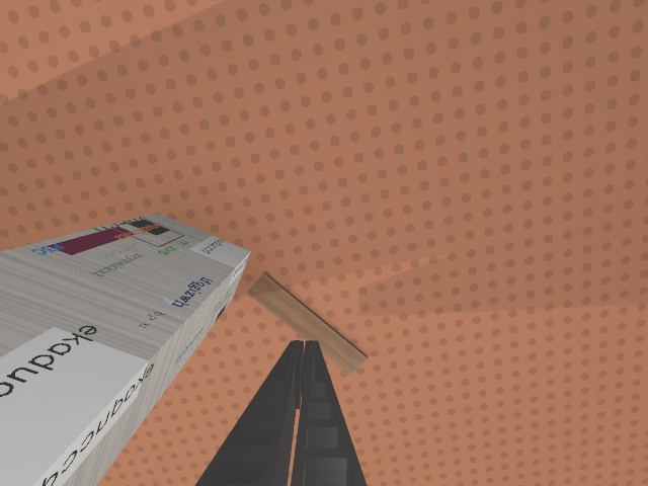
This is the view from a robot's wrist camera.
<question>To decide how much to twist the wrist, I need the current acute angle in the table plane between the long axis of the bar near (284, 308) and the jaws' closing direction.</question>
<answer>around 42 deg</answer>
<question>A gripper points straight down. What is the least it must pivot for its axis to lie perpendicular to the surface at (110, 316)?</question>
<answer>around 90 deg</answer>
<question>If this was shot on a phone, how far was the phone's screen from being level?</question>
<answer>around 14 deg</answer>
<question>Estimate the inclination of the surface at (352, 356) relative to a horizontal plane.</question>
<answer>around 0 deg</answer>
